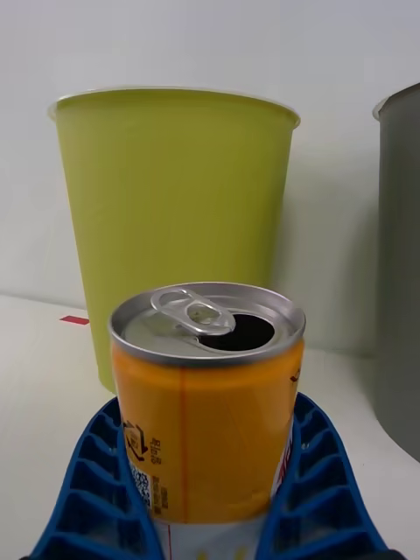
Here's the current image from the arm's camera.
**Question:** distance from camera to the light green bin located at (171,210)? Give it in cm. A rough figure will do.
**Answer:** It's roughly 22 cm from the lens.

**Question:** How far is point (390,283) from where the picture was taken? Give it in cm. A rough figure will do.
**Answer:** It's 23 cm away.

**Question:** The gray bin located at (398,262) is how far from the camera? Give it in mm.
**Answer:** Approximately 217 mm.

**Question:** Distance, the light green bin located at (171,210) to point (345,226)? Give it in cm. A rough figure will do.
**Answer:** It's about 22 cm.

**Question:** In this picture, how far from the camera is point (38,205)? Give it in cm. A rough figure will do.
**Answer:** Maybe 50 cm.

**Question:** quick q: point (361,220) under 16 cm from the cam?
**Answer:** No

